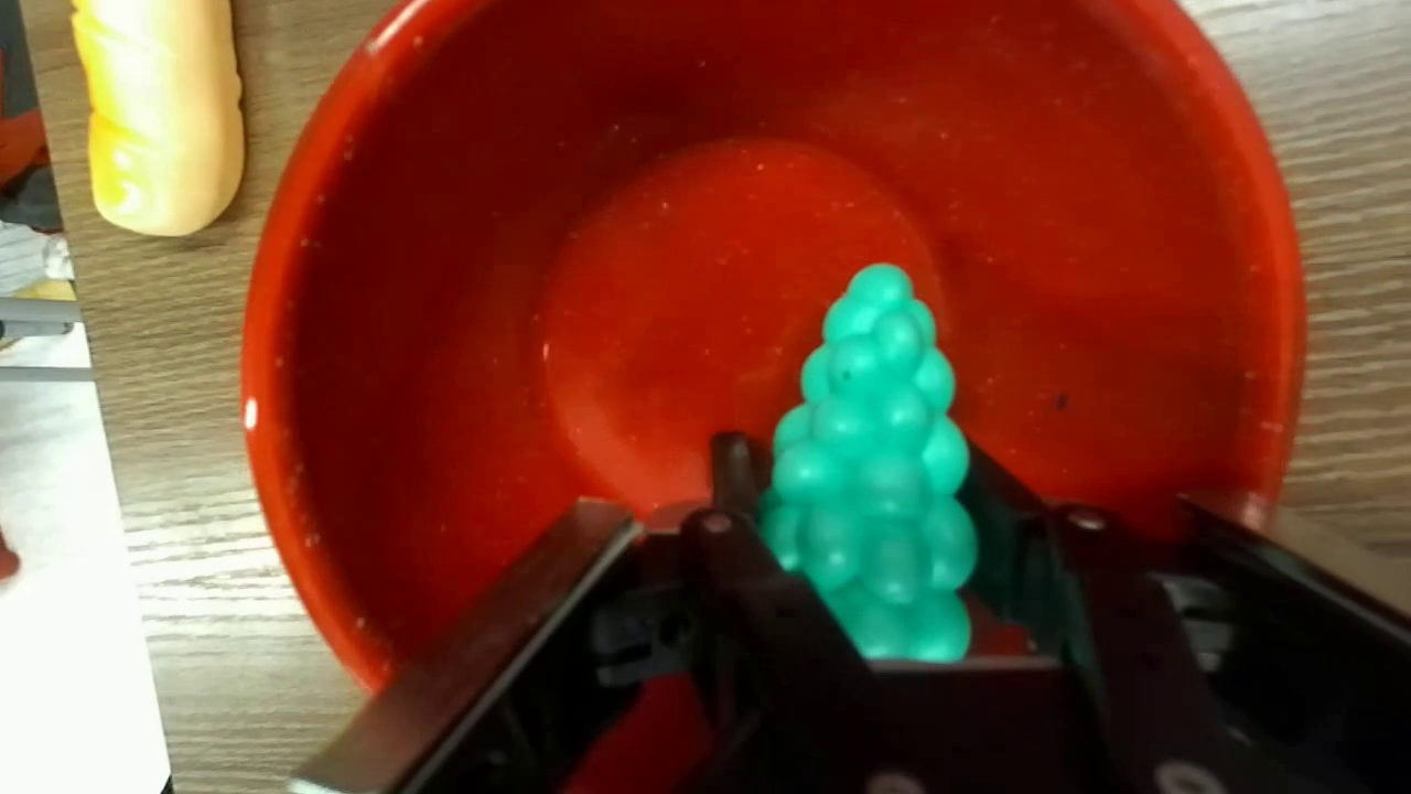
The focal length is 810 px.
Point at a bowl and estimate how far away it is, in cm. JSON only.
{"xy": [706, 254], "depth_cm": 18.5}
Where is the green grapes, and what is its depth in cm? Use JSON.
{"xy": [883, 462], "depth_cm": 14.5}
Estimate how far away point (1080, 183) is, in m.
0.144
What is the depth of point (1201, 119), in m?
0.115
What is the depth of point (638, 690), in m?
0.119
